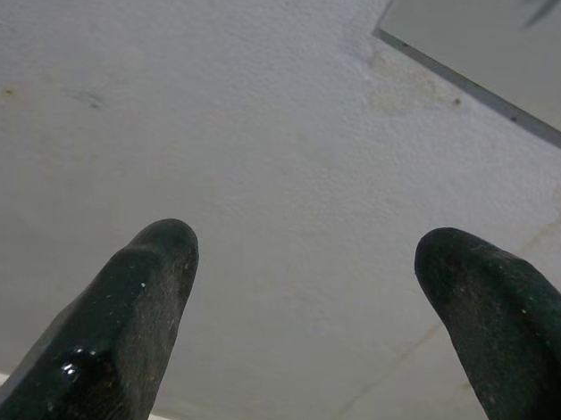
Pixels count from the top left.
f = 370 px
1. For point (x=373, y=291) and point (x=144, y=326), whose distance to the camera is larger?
point (x=373, y=291)
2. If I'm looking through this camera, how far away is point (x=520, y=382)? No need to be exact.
~6 cm
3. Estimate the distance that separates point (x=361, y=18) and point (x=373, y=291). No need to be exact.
~30 cm
